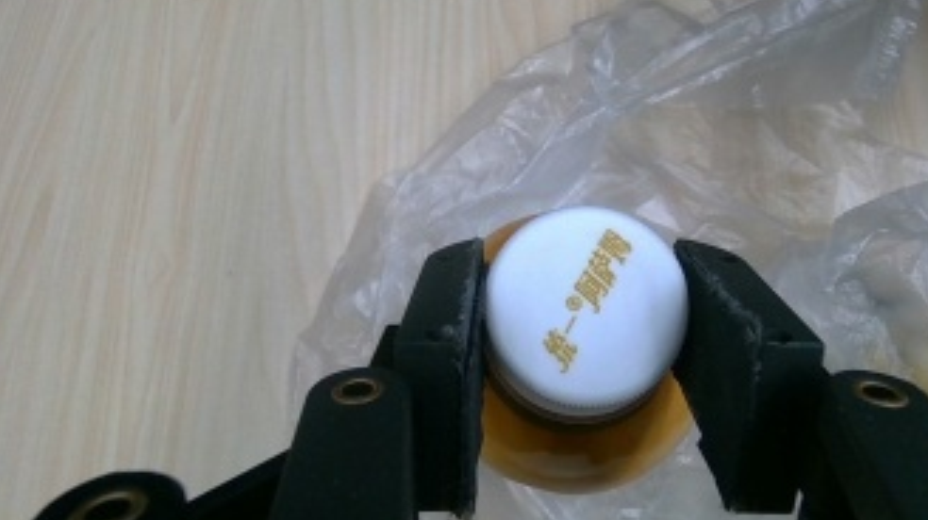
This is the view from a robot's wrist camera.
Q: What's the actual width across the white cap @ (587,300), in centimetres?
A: 2.9
